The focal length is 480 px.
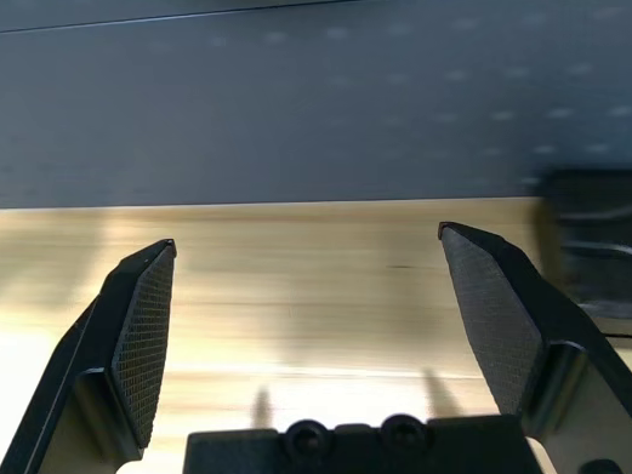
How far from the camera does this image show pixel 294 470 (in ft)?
0.20

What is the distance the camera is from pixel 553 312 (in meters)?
0.09

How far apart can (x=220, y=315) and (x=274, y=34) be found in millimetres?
153

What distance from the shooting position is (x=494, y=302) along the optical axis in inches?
4.06

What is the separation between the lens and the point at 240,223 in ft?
1.00

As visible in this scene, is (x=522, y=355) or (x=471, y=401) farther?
(x=471, y=401)

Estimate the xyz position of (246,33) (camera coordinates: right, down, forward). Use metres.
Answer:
(-0.029, -0.085, 0.194)

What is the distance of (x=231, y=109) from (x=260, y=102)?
0.054ft

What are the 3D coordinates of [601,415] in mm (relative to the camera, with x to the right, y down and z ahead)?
(44, 27, 77)

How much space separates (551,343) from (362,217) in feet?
0.72

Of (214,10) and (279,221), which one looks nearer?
(214,10)

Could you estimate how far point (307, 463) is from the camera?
6.2cm

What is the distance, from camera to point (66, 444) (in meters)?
0.07

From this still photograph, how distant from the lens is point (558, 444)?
0.09m

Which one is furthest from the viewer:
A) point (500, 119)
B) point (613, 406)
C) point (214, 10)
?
point (500, 119)

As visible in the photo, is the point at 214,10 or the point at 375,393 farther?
the point at 375,393

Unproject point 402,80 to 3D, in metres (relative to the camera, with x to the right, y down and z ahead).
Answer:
(0.039, -0.072, 0.218)

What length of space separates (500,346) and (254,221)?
221 millimetres

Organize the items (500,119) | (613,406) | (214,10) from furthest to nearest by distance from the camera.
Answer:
(500,119) → (214,10) → (613,406)

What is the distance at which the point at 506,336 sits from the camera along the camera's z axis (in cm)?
9.7

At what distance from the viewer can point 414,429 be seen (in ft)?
0.22

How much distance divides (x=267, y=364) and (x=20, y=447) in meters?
0.19
